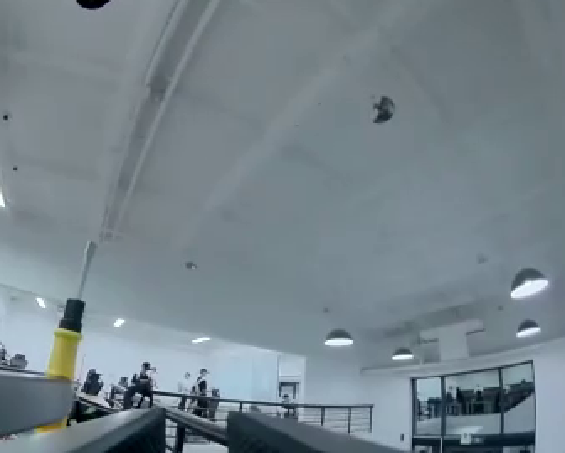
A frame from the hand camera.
Prompt: I'm wondering how far the spot at (0, 260) is from the spot at (54, 152). Use m. Use a full sentence.
Response: The vector from the spot at (54, 152) to the spot at (0, 260) has a length of 2.07 m.

Prompt: camera distance: the spot at (288, 256) less than the spot at (244, 211)? Write 1 for yes and 0 for no.
Response: 0

Prompt: Let me know the depth of the spot at (0, 260). Use m. Use a full sentence.
Response: The spot at (0, 260) appears at a camera distance of 2.28 m.

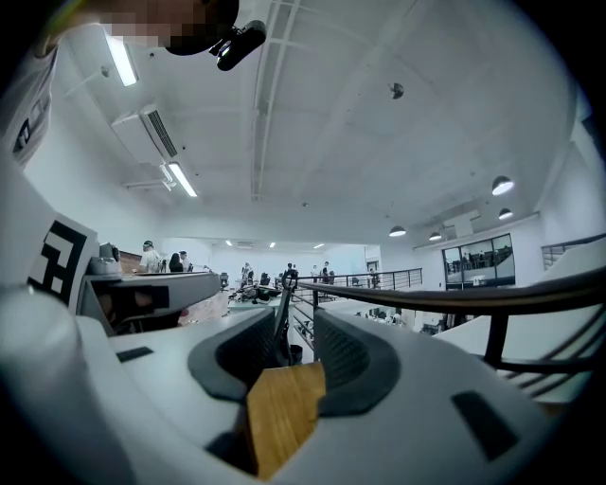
Prompt: I'm wondering how far the spot at (308, 129) is from the spot at (358, 129). Use m. Use a full sentence.
Response: The vector from the spot at (358, 129) to the spot at (308, 129) has a length of 0.88 m.

Prompt: camera distance: the spot at (308, 129) less than the spot at (278, 235)? Write 1 for yes and 0 for no.
Response: 1

Prompt: Let me know the depth of the spot at (358, 129). Use m. Use a full sentence.
Response: The spot at (358, 129) appears at a camera distance of 2.02 m.

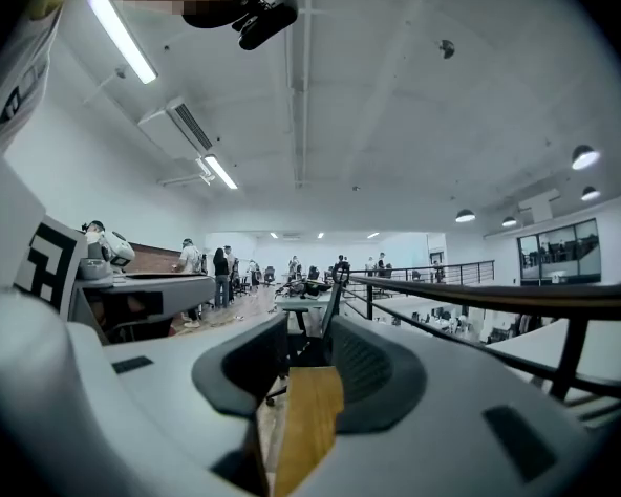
Prompt: I'm wondering how far the spot at (385, 111) is from the spot at (274, 250). Use m. Use a full sentence.
Response: The vector from the spot at (274, 250) to the spot at (385, 111) has a length of 5.10 m.

Prompt: camera distance: the spot at (177, 235) less than the spot at (440, 204)? Write 1 for yes and 0 for no.
Response: 1

Prompt: Let me know the depth of the spot at (274, 250). Use m. Use a full sentence.
Response: The spot at (274, 250) appears at a camera distance of 5.70 m.

